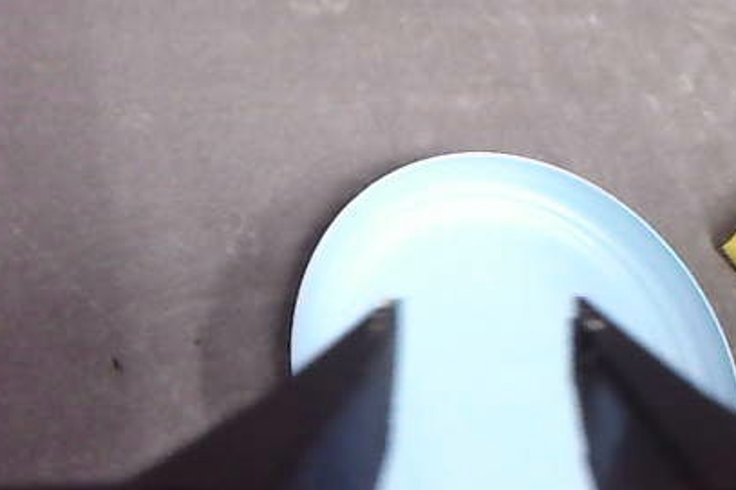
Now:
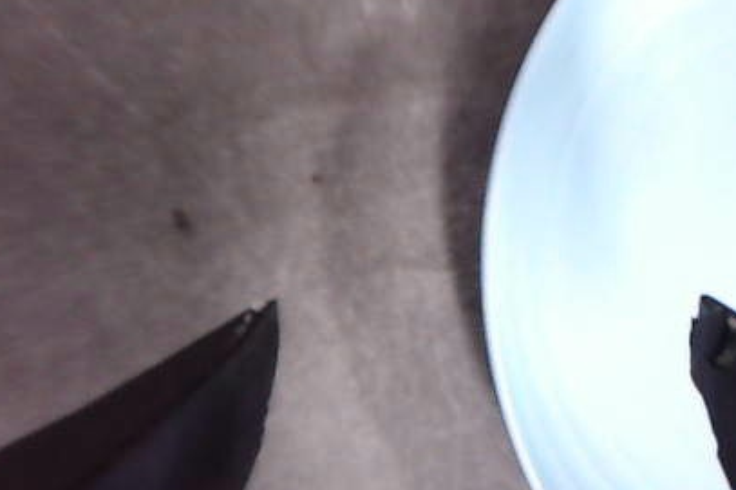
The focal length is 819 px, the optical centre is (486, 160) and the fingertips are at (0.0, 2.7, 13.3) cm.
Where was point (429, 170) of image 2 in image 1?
[266, 335]
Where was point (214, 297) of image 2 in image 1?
[134, 406]
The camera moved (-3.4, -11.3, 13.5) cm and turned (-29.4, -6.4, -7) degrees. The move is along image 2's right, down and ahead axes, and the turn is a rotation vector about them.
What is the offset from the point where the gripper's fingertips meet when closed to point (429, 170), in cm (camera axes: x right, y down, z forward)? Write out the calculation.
Match in image 1: (266, 335)
Lens distortion: small
With the camera's turn undone = (266, 335) rotated by (29.4, 6.4, 7) degrees = (365, -118)
Disparity in y = -118 - 170 = -288 px
Pixels from centre = -118 - 160 = -278 px
Depth = (focal length * move down - pixels from centre * move ahead) / disparity = (819 * (-11.3) - (-278) * 13.5) / (-288) = (-9254.7 - (-3753)) / (-288) = -5501.7 / (-288) = 19.1 cm
Right of the camera = (x - centre x) * depth / focal length = (429 - 486) * 19.1 / 819 = -1.3 cm
Down from the camera = (y - centre y) * depth / focal length = (170 - 160) * 19.1 / 819 = 0.2 cm
Offset = (right, down, depth) - fingertips = (-1.3, 0.2, 19.1) - (0.0, 2.7, 13.3) = (-1.3, -2.5, 5.8) cm
Between the fingers? no
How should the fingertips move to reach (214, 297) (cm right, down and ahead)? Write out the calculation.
Match in image 1: (134, 406)
Lens distortion: small
With the camera's turn undone = (134, 406) rotated by (29.4, 6.4, 7) degrees = (241, -63)
Disparity in y = -63 - 297 = -360 px
Pixels from centre = -63 - 160 = -223 px
Depth = (focal length * move down - pixels from centre * move ahead) / disparity = (819 * (-11.3) - (-223) * 13.5) / (-360) = (-9254.7 - (-3010.5)) / (-360) = -6244.2 / (-360) = 17.3 cm
Right of the camera = (x - centre x) * depth / focal length = (214 - 486) * 17.3 / 819 = -5.7 cm
Down from the camera = (y - centre y) * depth / focal length = (297 - 160) * 17.3 / 819 = 2.9 cm
Offset = (right, down, depth) - fingertips = (-5.7, 2.9, 17.3) - (0.0, 2.7, 13.3) = (-5.7, 0.2, 4.0) cm
Between the fingers? no
